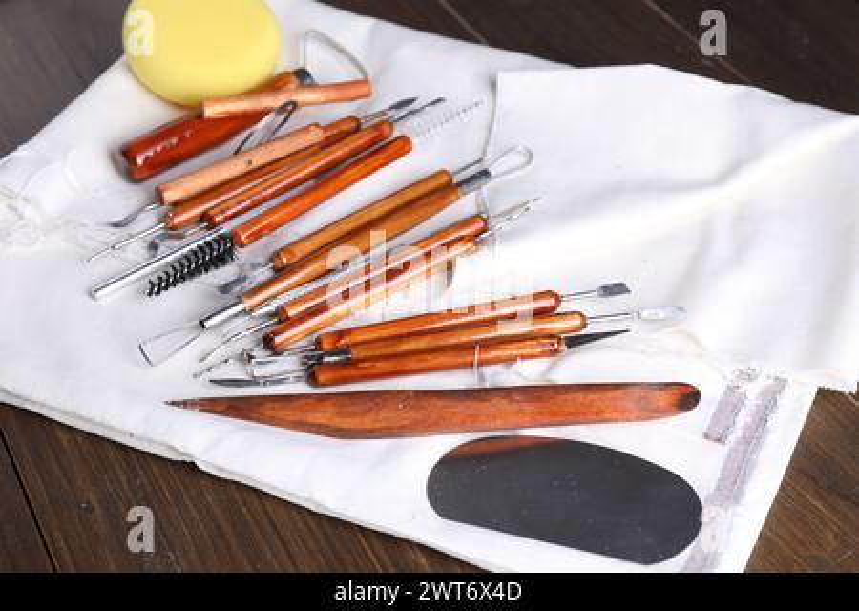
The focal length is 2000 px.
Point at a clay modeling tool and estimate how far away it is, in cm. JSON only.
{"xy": [457, 407], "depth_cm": 74.3}
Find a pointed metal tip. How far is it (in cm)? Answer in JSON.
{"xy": [592, 338], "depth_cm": 76.7}
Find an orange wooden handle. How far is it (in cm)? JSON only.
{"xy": [438, 361], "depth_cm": 75.3}
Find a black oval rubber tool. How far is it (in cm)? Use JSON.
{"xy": [567, 497], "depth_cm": 72.2}
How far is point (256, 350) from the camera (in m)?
0.767
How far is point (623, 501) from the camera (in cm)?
72.1
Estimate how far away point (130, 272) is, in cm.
78.9
